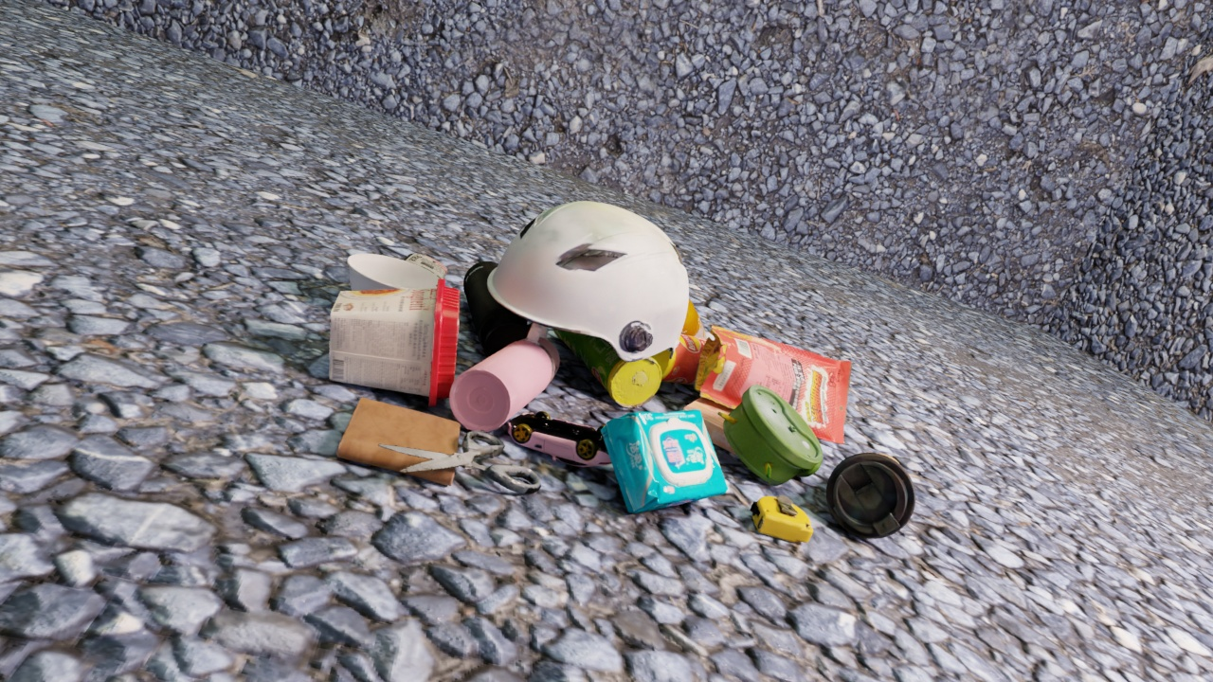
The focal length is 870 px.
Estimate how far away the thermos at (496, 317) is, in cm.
114.6
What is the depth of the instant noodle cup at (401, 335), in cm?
89.4
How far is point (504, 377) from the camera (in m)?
0.908
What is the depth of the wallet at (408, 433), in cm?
78.9
